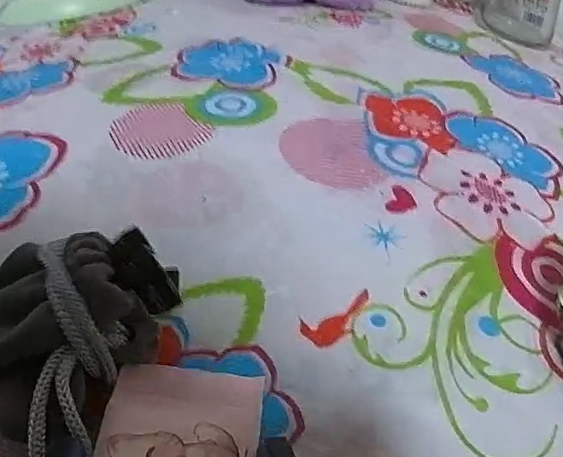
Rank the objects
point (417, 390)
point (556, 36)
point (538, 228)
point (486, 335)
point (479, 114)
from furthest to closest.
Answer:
point (556, 36), point (479, 114), point (538, 228), point (486, 335), point (417, 390)

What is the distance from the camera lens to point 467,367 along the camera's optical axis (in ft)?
0.531

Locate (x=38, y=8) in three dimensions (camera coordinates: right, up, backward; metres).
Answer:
(-0.204, 0.208, -0.412)

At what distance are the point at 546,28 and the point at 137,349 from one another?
480 millimetres

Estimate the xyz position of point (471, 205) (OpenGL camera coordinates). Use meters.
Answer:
(0.087, 0.013, -0.231)

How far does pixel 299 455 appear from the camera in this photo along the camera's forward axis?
133 mm

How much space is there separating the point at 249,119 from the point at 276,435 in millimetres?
177

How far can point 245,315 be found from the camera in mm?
170

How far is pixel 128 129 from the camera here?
0.259m

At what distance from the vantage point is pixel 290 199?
220 millimetres

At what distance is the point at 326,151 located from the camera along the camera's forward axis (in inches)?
9.94

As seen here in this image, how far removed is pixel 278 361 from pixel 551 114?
285 mm

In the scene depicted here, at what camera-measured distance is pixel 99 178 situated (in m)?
0.226

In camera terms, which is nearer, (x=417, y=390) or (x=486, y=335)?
(x=417, y=390)

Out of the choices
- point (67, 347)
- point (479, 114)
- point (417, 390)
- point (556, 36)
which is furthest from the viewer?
point (556, 36)

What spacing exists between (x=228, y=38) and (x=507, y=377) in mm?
300

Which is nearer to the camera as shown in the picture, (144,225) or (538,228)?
(144,225)

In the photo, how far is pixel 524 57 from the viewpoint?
422mm

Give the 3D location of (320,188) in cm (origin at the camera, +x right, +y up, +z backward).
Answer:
(1.7, 1.7, -22.8)

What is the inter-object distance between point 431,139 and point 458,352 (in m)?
0.139

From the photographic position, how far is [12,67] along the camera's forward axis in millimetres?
334

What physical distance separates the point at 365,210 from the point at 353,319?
0.200ft
